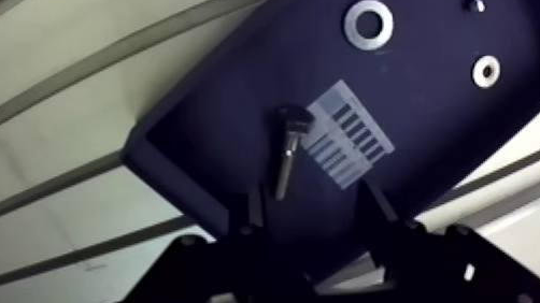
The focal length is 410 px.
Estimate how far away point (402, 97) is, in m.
0.192
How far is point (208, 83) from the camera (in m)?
0.185
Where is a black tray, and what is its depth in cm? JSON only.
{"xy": [203, 143], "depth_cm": 19.9}
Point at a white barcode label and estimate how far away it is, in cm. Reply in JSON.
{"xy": [346, 143], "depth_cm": 20.2}
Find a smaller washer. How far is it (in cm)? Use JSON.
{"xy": [486, 67], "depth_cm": 18.5}
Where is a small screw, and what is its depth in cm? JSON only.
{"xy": [477, 6], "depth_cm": 16.3}
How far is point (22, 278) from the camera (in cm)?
25.2
